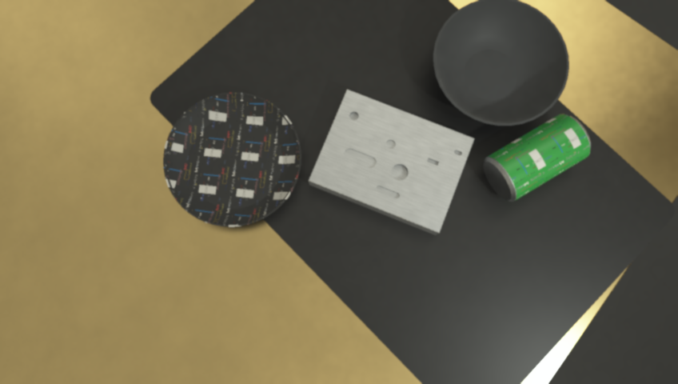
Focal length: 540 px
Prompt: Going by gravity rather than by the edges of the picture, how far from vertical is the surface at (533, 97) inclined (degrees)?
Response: 44 deg

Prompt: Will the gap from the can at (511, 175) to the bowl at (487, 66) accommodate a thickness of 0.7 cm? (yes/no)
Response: yes

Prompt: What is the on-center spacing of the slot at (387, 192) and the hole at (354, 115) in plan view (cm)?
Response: 11.1 cm

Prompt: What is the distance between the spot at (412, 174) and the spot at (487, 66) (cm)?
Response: 19.6 cm

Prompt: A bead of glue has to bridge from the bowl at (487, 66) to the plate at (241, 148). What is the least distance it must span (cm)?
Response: 19.6 cm

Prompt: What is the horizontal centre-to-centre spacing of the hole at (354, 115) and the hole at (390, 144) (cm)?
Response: 6.2 cm

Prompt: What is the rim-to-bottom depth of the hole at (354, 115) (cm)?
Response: 0.7 cm

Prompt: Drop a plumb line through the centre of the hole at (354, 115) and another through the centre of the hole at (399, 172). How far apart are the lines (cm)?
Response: 9.6 cm

